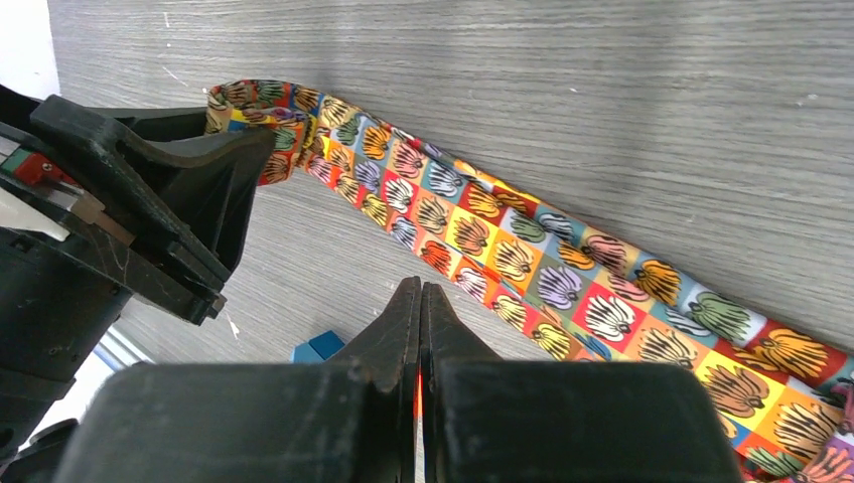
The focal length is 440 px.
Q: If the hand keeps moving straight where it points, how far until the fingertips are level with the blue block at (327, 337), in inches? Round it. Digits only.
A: 2
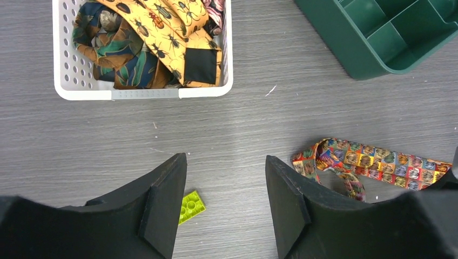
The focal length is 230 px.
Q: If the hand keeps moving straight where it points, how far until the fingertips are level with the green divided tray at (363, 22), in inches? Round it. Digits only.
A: 11
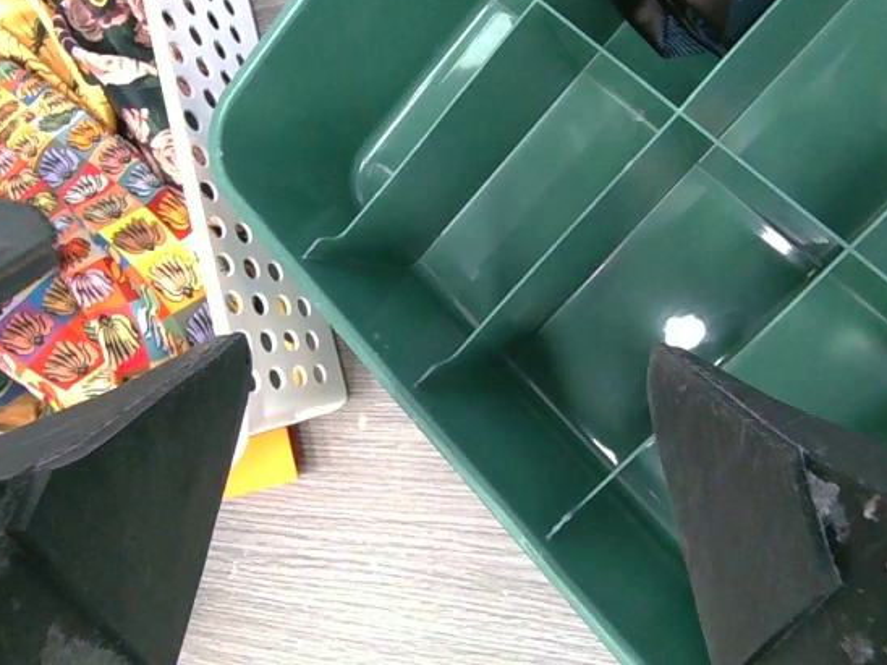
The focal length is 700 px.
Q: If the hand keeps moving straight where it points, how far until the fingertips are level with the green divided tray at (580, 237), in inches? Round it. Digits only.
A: 3
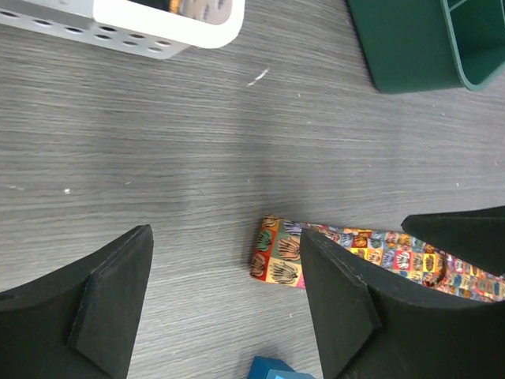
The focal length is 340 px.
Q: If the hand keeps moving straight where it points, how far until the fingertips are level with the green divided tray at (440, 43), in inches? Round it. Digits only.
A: 6
